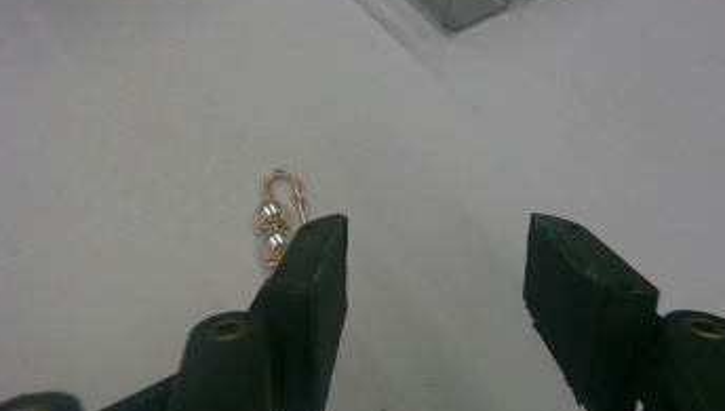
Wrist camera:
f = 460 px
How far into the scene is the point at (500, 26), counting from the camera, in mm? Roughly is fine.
249 mm
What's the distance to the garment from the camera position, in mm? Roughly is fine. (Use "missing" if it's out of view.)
missing
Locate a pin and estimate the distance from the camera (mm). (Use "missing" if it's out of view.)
(277, 218), 184 mm
